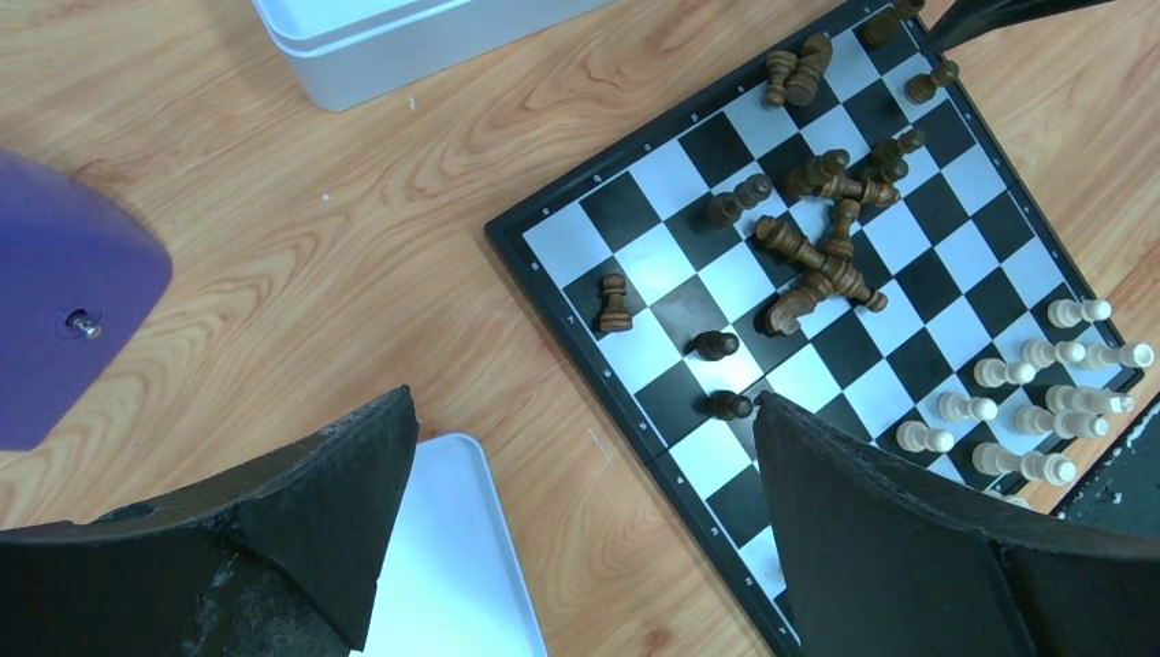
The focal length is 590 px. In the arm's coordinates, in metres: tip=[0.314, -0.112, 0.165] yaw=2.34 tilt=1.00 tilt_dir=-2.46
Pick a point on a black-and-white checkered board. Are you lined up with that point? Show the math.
Black-and-white checkered board: pixel (960, 253)
Spot straight below the gripper: (543, 400)
Gap right in the image: about 0.234 m
Gap up in the image: about 0.085 m
Image right, in the arm's axes = (cos(yaw), sin(yaw)) = (cos(2.34), sin(2.34)) = (-0.696, 0.718)
Image up, in the arm's axes = (-sin(yaw), cos(yaw)) = (-0.718, -0.696)
Move = gap right * image right + gap up * image up = 0.234 * (-0.696, 0.718) + 0.085 * (-0.718, -0.696) = (-0.224, 0.109) m
New position = tip + move = (0.314, -0.112) + (-0.224, 0.109) = (0.090, -0.003) m
Distance to move = sqrt((-0.224)^2 + 0.109^2) = 0.249 m
Lined up (within 0.02 m)? 0.249 >= 0.02, so no
